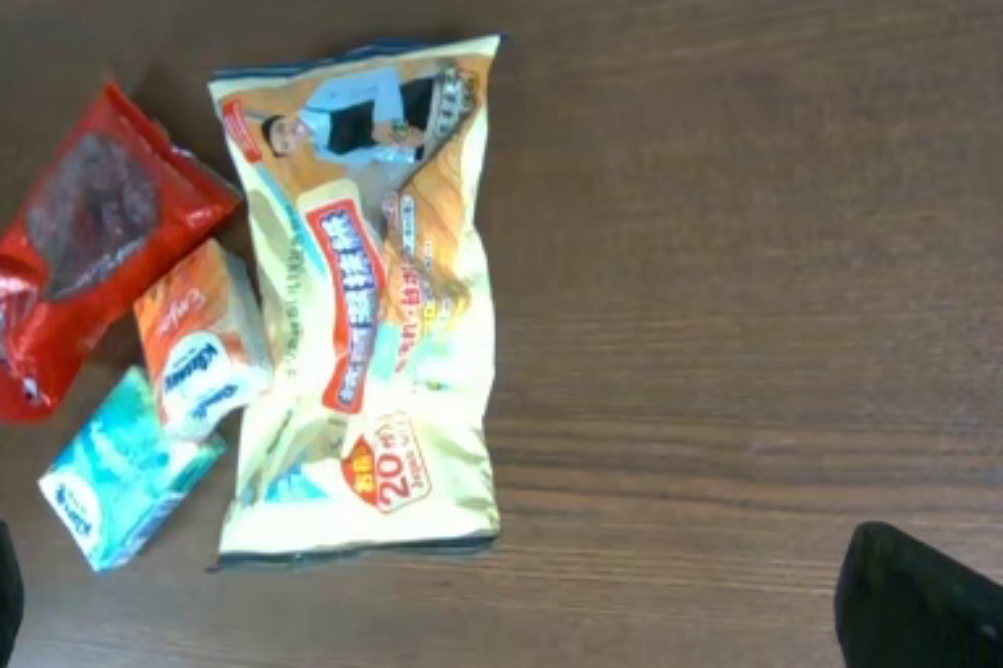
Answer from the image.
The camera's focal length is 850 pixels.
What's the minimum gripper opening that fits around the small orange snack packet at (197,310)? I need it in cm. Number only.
5.3
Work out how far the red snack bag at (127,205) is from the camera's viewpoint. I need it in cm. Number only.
39.2
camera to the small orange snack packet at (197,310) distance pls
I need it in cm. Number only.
35.4
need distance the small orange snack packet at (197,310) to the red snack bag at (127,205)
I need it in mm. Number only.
73
